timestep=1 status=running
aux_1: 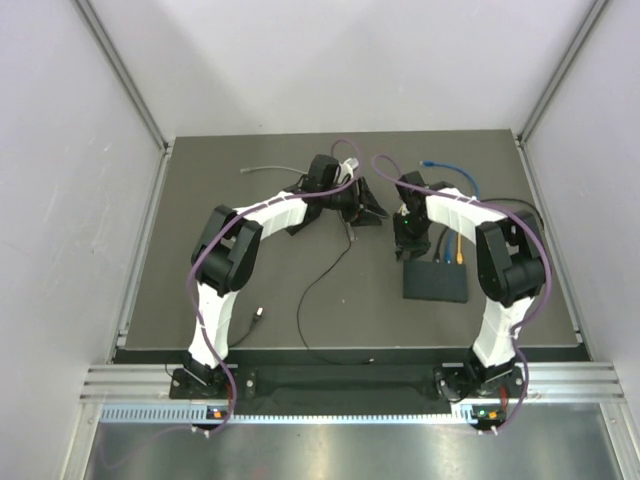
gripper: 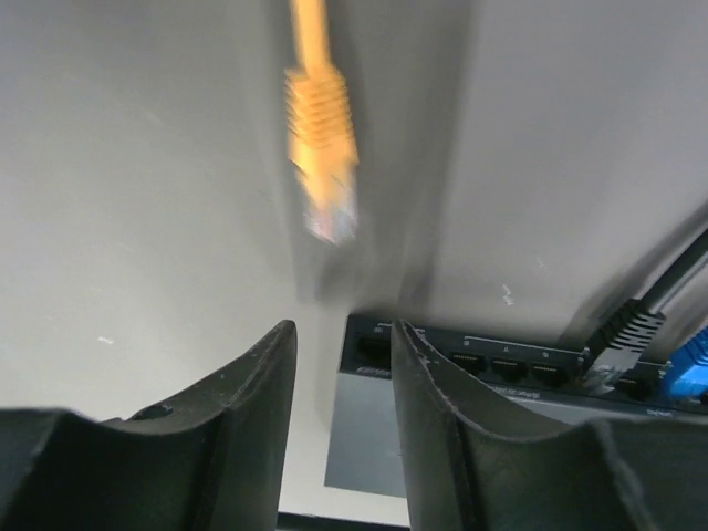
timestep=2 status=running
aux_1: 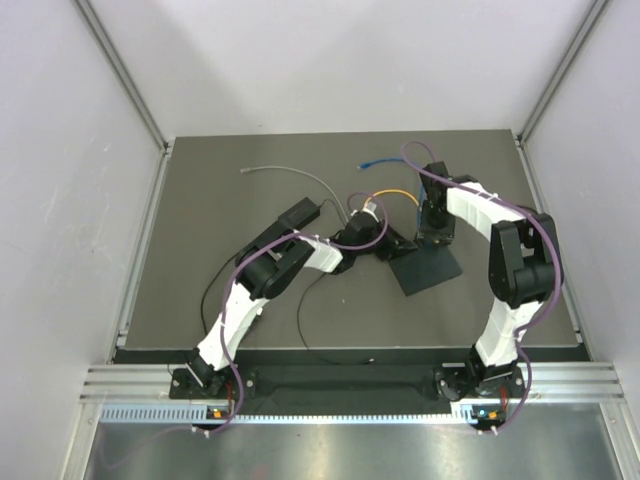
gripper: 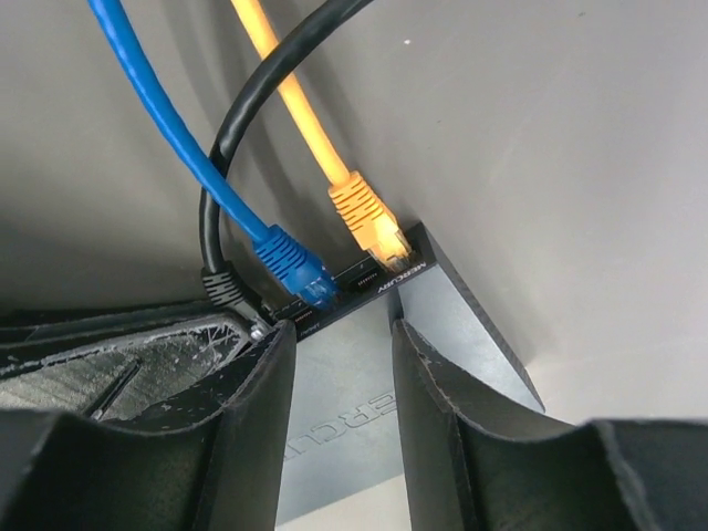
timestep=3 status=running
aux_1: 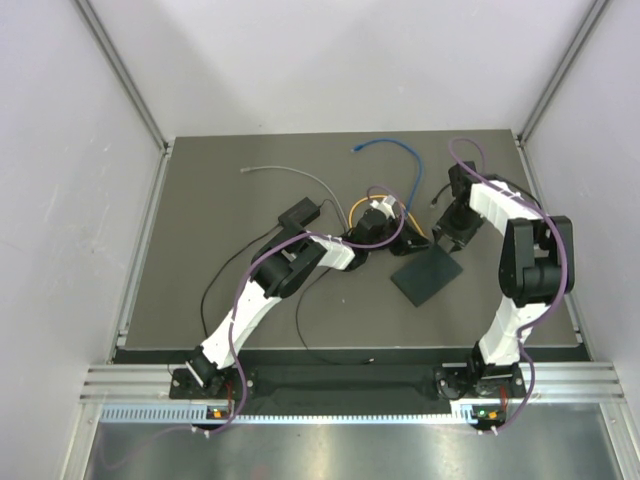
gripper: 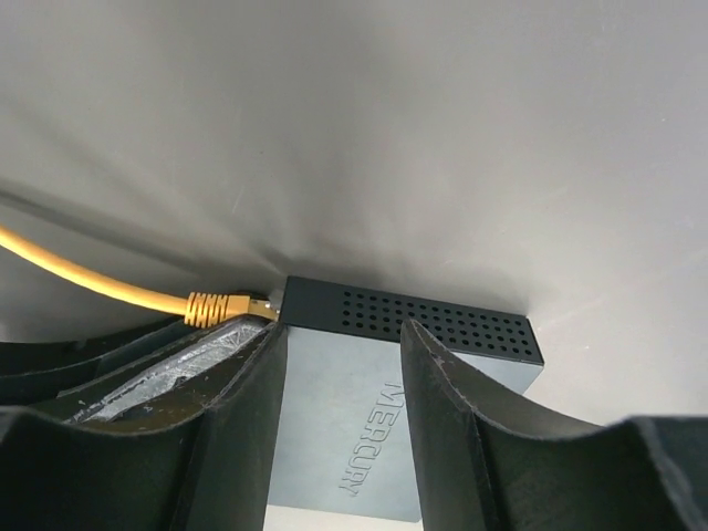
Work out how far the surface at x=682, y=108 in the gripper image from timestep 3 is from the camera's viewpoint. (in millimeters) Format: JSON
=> {"estimate_mm": 134}
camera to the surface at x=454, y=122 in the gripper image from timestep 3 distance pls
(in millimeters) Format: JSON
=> {"estimate_mm": 138}
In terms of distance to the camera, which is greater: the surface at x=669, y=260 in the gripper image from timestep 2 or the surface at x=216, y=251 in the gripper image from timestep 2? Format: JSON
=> {"estimate": "surface at x=669, y=260 in the gripper image from timestep 2"}
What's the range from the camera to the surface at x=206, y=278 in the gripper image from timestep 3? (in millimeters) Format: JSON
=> {"estimate_mm": 178}
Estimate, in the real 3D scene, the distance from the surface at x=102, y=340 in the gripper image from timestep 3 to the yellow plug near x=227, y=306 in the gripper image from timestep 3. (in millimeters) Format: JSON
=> {"estimate_mm": 61}
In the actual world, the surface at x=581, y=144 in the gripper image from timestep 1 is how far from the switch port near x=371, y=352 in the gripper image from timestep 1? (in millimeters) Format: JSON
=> {"estimate_mm": 97}
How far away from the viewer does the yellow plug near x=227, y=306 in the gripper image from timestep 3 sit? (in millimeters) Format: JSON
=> {"estimate_mm": 166}
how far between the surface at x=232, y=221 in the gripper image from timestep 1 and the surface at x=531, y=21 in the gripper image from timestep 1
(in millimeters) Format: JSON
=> {"estimate_mm": 99}
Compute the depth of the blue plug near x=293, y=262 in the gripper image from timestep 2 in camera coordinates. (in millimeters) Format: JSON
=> {"estimate_mm": 142}
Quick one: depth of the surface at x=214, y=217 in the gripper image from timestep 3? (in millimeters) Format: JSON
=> {"estimate_mm": 160}
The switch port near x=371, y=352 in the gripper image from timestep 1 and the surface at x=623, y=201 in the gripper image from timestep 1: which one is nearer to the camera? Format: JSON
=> {"estimate": "surface at x=623, y=201 in the gripper image from timestep 1"}
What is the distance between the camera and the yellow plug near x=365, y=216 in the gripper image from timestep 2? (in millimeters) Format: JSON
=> {"estimate_mm": 134}
